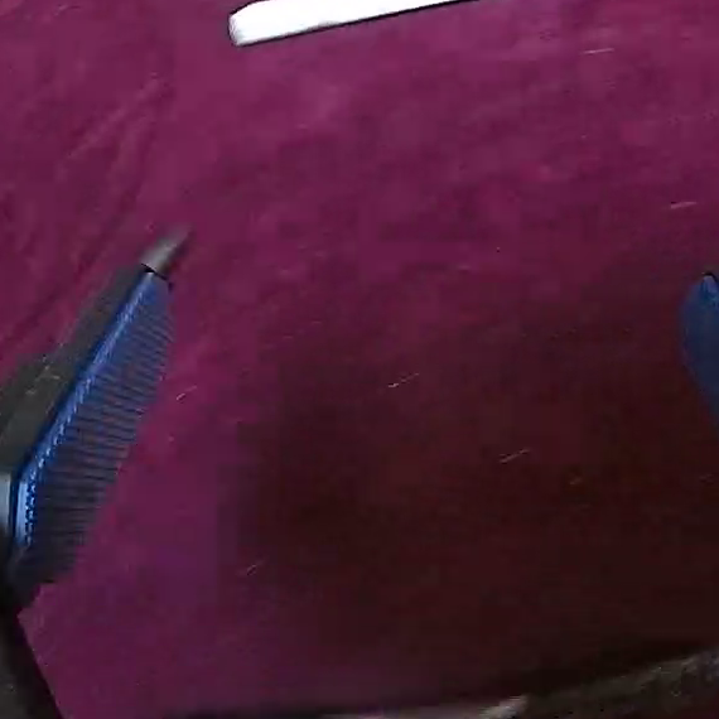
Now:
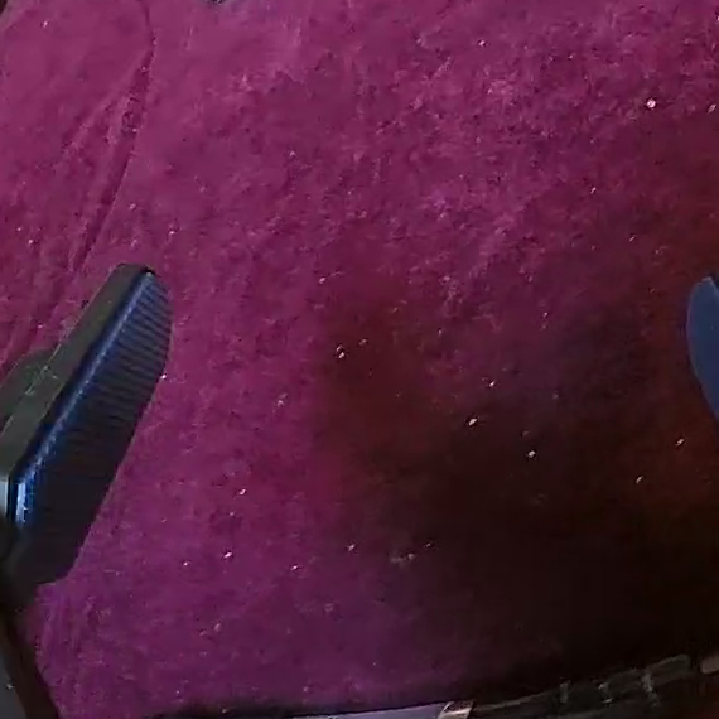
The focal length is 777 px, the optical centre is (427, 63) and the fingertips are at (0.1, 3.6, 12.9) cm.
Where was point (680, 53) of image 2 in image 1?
[706, 165]
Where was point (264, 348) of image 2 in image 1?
[294, 377]
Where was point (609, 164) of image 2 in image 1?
[641, 250]
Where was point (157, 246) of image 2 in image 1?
[175, 268]
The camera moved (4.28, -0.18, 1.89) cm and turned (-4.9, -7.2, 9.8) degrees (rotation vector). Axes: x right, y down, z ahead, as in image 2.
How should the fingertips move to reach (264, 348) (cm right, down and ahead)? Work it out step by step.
In image 1: (294, 377)
Lens distortion: noticeable, but triangulation still works here
Without the rotation = (294, 377) rotated by (4.9, 7.2, -9.8) degrees = (442, 309)
Parallax in x = 442 − 264 = 178 px
Pixels from centre = 442 − 427 = 15 px
Depth = (focal length × move right − pixels from centre × move ahead) / parallax = (777 × 4.28 − 15 × 1.89) / 178 = (3325.56 − 28.35) / 178 = 3297.21 / 178 = 18.5 cm
Right of the camera ≈ -4.1 cm
Down from the camera ≈ 7.3 cm
From the fingertips = (right, down, depth) − fingertips = (-4.1, 7.3, 18.5) − (0.1, 3.6, 12.9) = (-4.2, 3.7, 5.6) cm
If I closed now, would that point be between the fingertips? no
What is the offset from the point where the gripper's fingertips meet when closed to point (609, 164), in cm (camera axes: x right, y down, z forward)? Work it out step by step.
In image 1: (641, 250)
Lens distortion: small
Without the rotation = (641, 250) rotated by (4.9, 7.2, -9.8) degrees = (770, 140)
Parallax in x = 770 − 609 = 161 px
Pixels from centre = 770 − 427 = 343 px
Depth = (focal length × move right − pixels from centre × move ahead) / parallax = (777 × 4.28 − 343 × 1.89) / 161 = (3325.56 − 648.27) / 161 = 2677.29 / 161 = 16.6 cm
Right of the camera = (x − centre x) × depth / focal length = (609 − 427) × 16.6 / 777 = 3.9 cm
Down from the camera = (y − centre y) × depth / focal length = (164 − 63) × 16.6 / 777 = 2.2 cm
From the fingertips = (right, down, depth) − fingertips = (3.9, 2.2, 16.6) − (0.1, 3.6, 12.9) = (3.8, -1.4, 3.7) cm
If I closed now, would that point be between the fingertips? no
